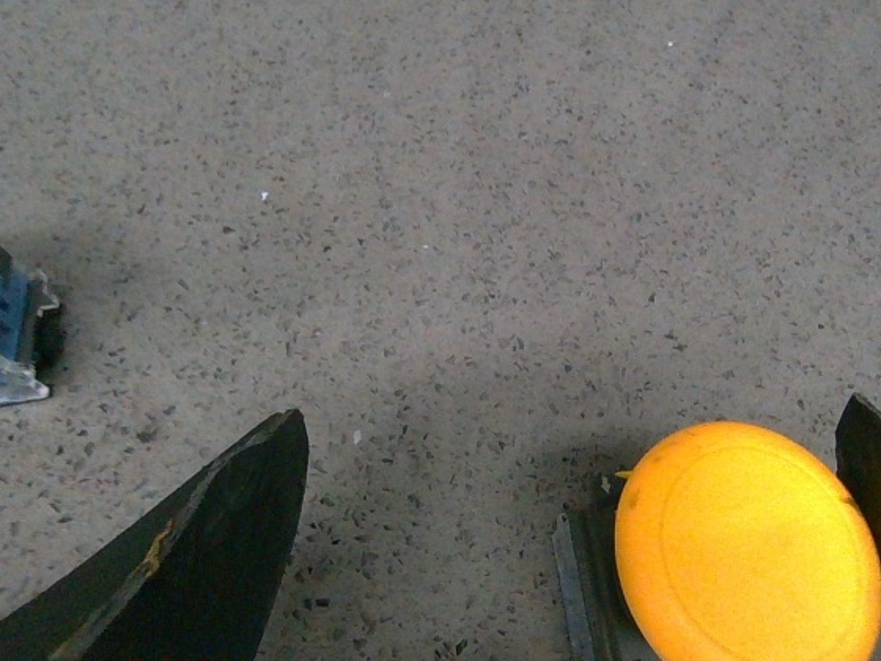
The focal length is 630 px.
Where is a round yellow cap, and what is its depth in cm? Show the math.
Position in the image: (748, 543)
Endpoints: (615, 541), (873, 541)
Size in pixels = 873 - 615 = 258 px
Real size ≈ 3.5 cm
Distance from the camera = focal length · real size / size in pixels = 630 · 3.5 / 258 = 8.5 cm
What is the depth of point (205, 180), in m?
0.198
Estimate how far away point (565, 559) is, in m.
0.136
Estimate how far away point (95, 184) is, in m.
0.191
